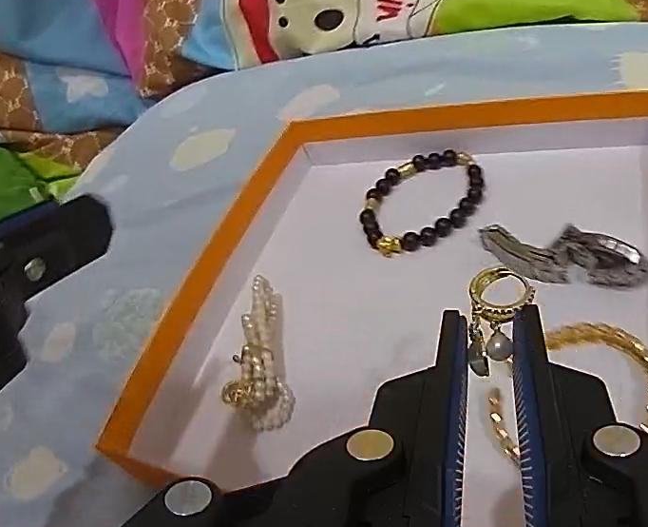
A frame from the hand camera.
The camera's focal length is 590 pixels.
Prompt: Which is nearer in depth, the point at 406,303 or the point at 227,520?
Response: the point at 227,520

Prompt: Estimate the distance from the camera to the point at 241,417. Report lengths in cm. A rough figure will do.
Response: 23 centimetres

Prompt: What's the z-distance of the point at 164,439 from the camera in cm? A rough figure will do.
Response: 23 centimetres

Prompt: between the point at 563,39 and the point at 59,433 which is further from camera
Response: the point at 563,39

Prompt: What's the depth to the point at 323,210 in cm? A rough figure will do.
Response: 30 centimetres

